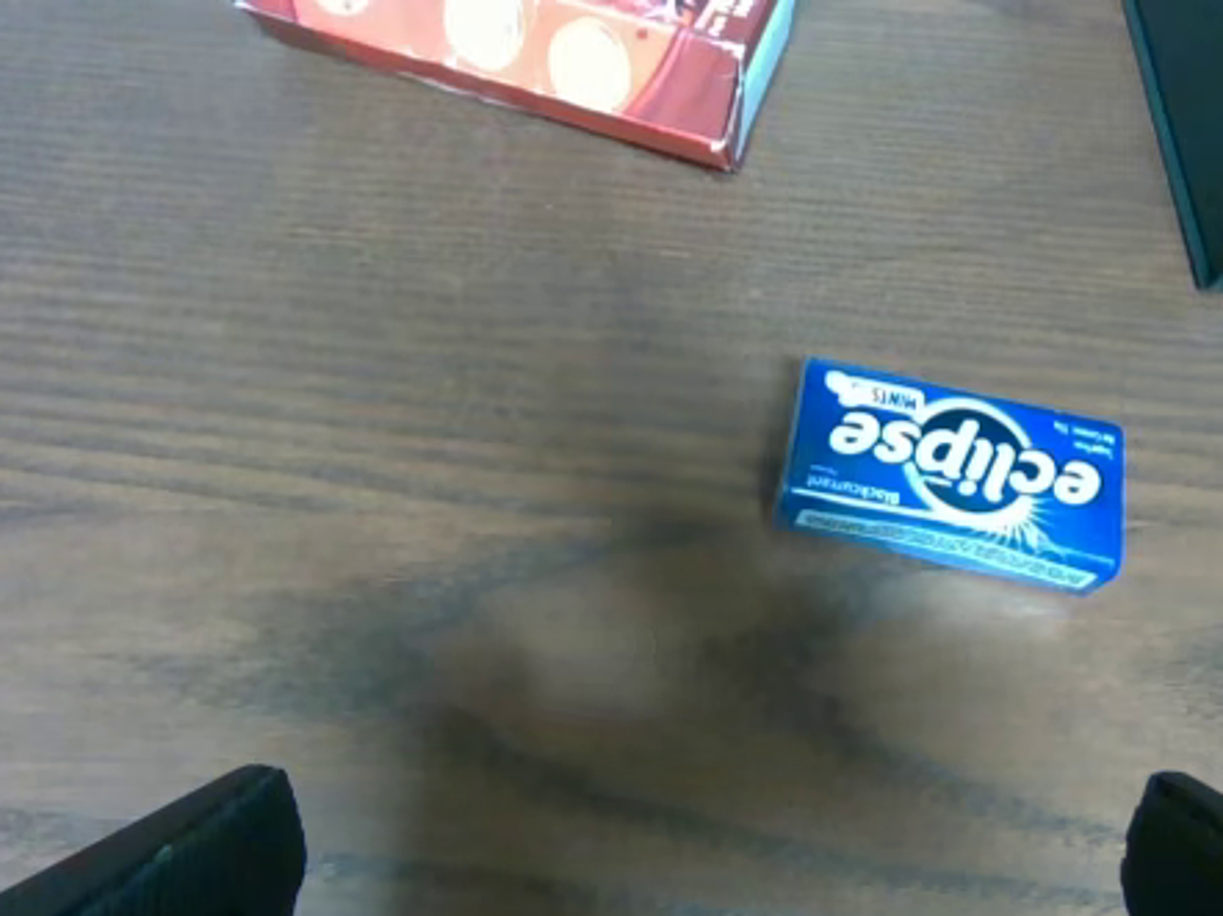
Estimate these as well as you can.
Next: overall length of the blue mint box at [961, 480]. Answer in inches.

That's around 3.0 inches.

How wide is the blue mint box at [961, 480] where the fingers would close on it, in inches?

That'd be about 1.5 inches.

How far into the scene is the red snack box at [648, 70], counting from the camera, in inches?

8.9 inches or so.

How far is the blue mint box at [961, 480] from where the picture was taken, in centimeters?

Its depth is about 19.8 centimeters.

